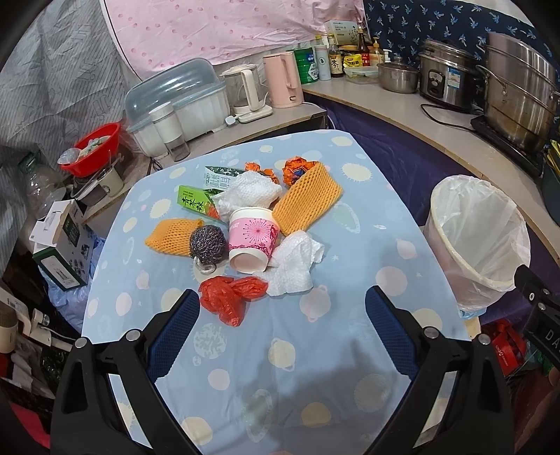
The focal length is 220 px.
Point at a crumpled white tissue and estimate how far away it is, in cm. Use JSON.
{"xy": [298, 263], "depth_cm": 26.9}
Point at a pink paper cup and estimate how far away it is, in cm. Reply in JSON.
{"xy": [252, 241], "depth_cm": 28.9}
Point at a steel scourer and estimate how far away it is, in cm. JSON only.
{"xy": [208, 243], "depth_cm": 29.5}
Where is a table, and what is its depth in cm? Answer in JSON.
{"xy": [350, 350], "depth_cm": 21.6}
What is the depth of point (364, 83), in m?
0.749
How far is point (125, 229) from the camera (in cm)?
42.7
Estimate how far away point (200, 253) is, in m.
0.295
